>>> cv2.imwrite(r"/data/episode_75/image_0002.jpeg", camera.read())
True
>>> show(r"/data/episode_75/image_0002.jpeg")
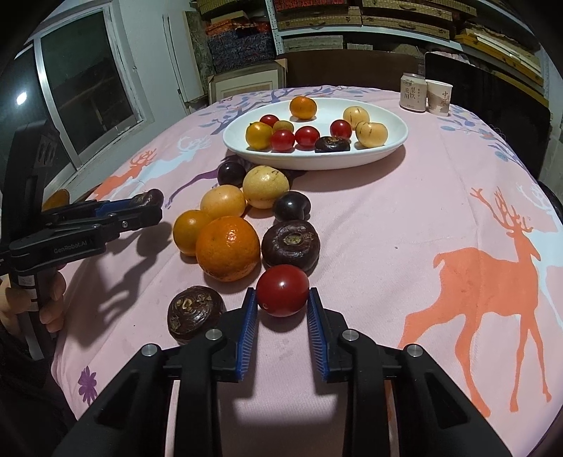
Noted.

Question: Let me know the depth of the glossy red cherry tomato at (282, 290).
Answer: Around 0.11 m.

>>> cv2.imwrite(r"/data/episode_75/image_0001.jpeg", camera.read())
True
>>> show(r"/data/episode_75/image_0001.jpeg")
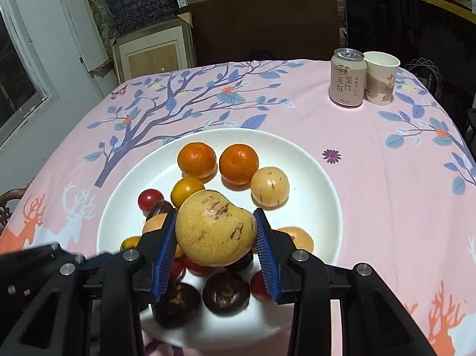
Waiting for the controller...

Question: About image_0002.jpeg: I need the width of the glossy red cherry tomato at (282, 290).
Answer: Around 0.03 m.

